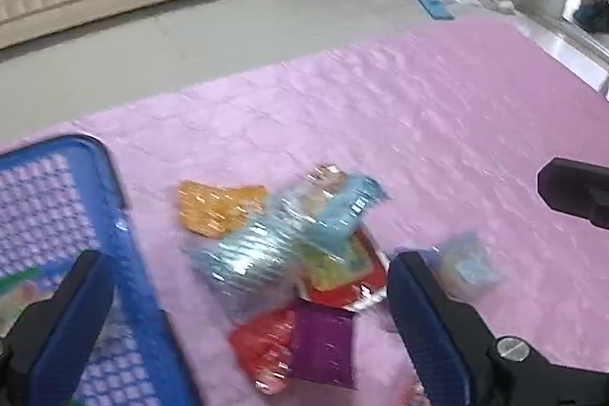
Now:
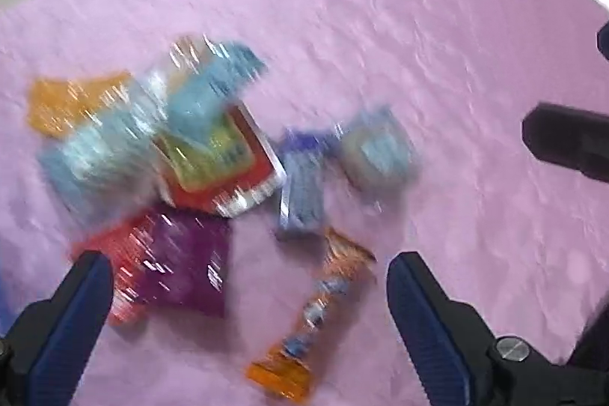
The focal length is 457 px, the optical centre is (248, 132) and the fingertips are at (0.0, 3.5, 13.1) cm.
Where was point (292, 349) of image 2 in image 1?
out of view
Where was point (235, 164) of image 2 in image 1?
[357, 271]
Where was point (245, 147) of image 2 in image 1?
[365, 258]
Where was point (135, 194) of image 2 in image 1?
[279, 290]
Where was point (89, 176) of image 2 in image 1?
[244, 274]
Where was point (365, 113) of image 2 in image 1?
[456, 236]
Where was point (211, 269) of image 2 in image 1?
[340, 352]
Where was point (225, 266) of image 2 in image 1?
[350, 350]
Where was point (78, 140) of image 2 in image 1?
[230, 242]
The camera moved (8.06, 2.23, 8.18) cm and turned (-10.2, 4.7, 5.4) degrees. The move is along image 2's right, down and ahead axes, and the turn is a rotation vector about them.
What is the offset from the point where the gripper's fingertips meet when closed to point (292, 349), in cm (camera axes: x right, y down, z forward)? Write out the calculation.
In image 1: out of view, so can't triangulate
Depth by eye ≈ 21.9 cm
Right of the camera ≈ 2.3 cm
Down from the camera ≈ 11.3 cm
Offset = (right, down, depth) - fingertips = (2.3, 11.3, 21.9) - (0.0, 3.5, 13.1) = (2.3, 7.8, 8.8) cm
Would the fingertips close on that exact spot? no
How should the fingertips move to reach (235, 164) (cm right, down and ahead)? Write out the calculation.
In image 1: (357, 271)
Lens distortion: too large to triangulate
Depth by eye ≈ 31.8 cm
Right of the camera = (x - centre x) × depth / focal length = (235 - 248) × 31.8 / 457 = -0.9 cm
Down from the camera = (y - centre y) × depth / focal length = (164 - 132) × 31.8 / 457 = 2.2 cm
Offset = (right, down, depth) - fingertips = (-0.9, 2.2, 31.8) - (0.0, 3.5, 13.1) = (-0.9, -1.3, 18.7) cm
Would the fingertips close on that exact spot? no
